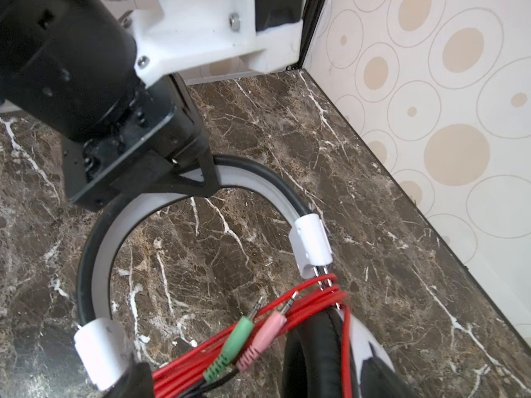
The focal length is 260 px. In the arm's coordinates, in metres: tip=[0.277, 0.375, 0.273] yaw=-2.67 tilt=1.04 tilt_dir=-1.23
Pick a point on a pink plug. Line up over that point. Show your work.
Pink plug: pixel (264, 335)
Spot straight below the gripper: (208, 389)
Error right in the image ≈ 0.014 m
Error up in the image ≈ 0.020 m
Image right, in the arm's axes = (cos(yaw), sin(yaw)) = (cos(-2.67), sin(-2.67)) = (-0.891, -0.454)
Image up, in the arm's axes = (-sin(yaw), cos(yaw)) = (0.454, -0.891)
Move = error right * image right + error up * image up = 0.014 * (-0.891, -0.454) + 0.020 * (0.454, -0.891) = (-0.003, -0.024) m
Target = tip + move = (0.277, 0.375) + (-0.003, -0.024) = (0.274, 0.351) m
Length of the move = sqrt((-0.003)^2 + (-0.024)^2) = 0.024 m
Lined up already (within 0.02 m)? 0.024 >= 0.02, so no
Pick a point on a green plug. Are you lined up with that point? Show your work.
Green plug: pixel (232, 347)
Spot straight below the gripper: (208, 389)
Error right in the image ≈ -0.002 m
Error up in the image ≈ 0.013 m
Image right, in the arm's axes = (cos(yaw), sin(yaw)) = (cos(-2.67), sin(-2.67)) = (-0.891, -0.454)
Image up, in the arm's axes = (-sin(yaw), cos(yaw)) = (0.454, -0.891)
Move = error right * image right + error up * image up = -0.002 * (-0.891, -0.454) + 0.013 * (0.454, -0.891) = (0.008, -0.011) m
Target = tip + move = (0.277, 0.375) + (0.008, -0.011) = (0.285, 0.364) m
Length of the move = sqrt(0.008^2 + (-0.011)^2) = 0.014 m
Lined up (within 0.02 m)? 0.014 < 0.02, so yes
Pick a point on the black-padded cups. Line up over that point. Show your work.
Black-padded cups: pixel (315, 377)
Spot straight below the gripper: (208, 389)
Error right in the image ≈ 0.040 m
Error up in the image ≈ 0.001 m
Image right, in the arm's axes = (cos(yaw), sin(yaw)) = (cos(-2.67), sin(-2.67)) = (-0.891, -0.454)
Image up, in the arm's axes = (-sin(yaw), cos(yaw)) = (0.454, -0.891)
Move = error right * image right + error up * image up = 0.040 * (-0.891, -0.454) + 0.001 * (0.454, -0.891) = (-0.035, -0.019) m
Target = tip + move = (0.277, 0.375) + (-0.035, -0.019) = (0.242, 0.356) m
Length of the move = sqrt((-0.035)^2 + (-0.019)^2) = 0.040 m
Lined up already (within 0.02 m)? 0.040 >= 0.02, so no
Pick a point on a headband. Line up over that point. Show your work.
Headband: pixel (266, 181)
Spot straight below the gripper: (208, 389)
Error right in the image ≈ 0.018 m
Error up in the image ≈ 0.124 m
Image right, in the arm's axes = (cos(yaw), sin(yaw)) = (cos(-2.67), sin(-2.67)) = (-0.891, -0.454)
Image up, in the arm's axes = (-sin(yaw), cos(yaw)) = (0.454, -0.891)
Move = error right * image right + error up * image up = 0.018 * (-0.891, -0.454) + 0.124 * (0.454, -0.891) = (0.040, -0.119) m
Target = tip + move = (0.277, 0.375) + (0.040, -0.119) = (0.317, 0.256) m
Length of the move = sqrt(0.040^2 + (-0.119)^2) = 0.126 m
Lined up already (within 0.02 m)? 0.126 >= 0.02, so no
